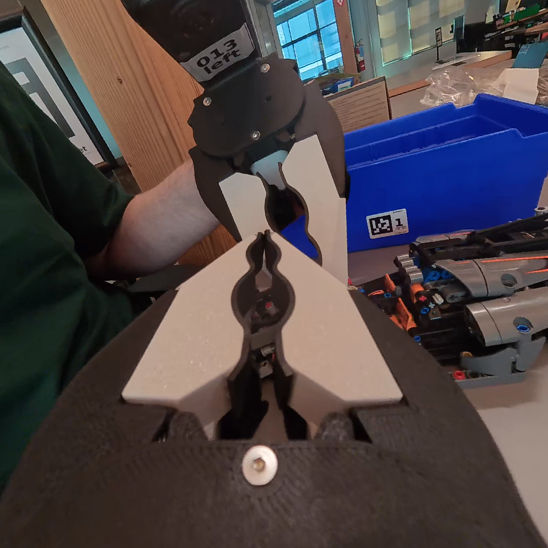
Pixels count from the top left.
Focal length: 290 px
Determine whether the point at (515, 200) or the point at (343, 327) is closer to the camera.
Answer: Should be the point at (343, 327).
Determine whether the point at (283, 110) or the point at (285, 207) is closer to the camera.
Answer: Should be the point at (283, 110).
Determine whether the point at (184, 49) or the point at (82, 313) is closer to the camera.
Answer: Should be the point at (184, 49).
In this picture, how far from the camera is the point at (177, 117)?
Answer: Maybe 577 mm.
